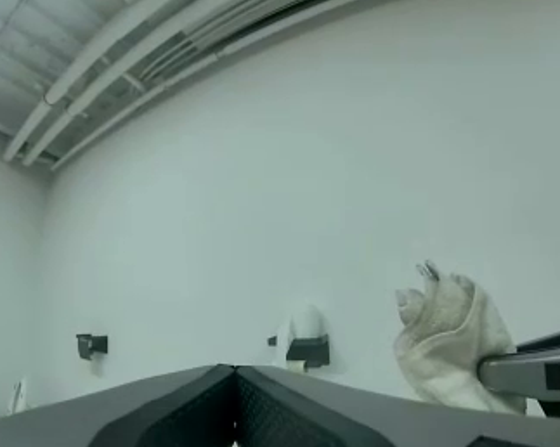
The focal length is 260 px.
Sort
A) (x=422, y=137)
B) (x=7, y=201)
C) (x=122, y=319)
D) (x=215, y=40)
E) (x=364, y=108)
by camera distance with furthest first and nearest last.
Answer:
(x=7, y=201) → (x=215, y=40) → (x=122, y=319) → (x=364, y=108) → (x=422, y=137)

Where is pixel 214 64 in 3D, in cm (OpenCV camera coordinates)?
(-36.5, -95.6, 140.1)

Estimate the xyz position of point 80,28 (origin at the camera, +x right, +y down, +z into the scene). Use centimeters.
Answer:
(-123.2, -131.1, 117.5)

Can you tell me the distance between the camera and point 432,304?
0.730 ft

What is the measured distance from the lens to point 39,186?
1.822 meters

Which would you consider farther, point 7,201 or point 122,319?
point 7,201

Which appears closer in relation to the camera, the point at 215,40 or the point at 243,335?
the point at 243,335

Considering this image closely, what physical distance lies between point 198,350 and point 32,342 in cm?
175.0

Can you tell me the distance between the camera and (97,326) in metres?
1.213

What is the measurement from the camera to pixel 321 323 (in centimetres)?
83.8

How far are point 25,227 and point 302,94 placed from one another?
2.414m

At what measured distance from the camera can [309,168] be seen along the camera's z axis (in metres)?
1.001

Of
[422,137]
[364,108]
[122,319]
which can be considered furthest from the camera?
[122,319]

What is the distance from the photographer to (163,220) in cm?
121.0

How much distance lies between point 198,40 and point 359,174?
1.183 metres

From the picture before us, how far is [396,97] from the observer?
94.8 centimetres

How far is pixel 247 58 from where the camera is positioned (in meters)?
1.307

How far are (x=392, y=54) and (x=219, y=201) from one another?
3.236ft

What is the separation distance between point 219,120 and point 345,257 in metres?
0.901

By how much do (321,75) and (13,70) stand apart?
2197 millimetres

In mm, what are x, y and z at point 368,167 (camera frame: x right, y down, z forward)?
(316, -199, 923)

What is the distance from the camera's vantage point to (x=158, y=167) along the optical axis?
133.3cm

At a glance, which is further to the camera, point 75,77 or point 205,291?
point 75,77
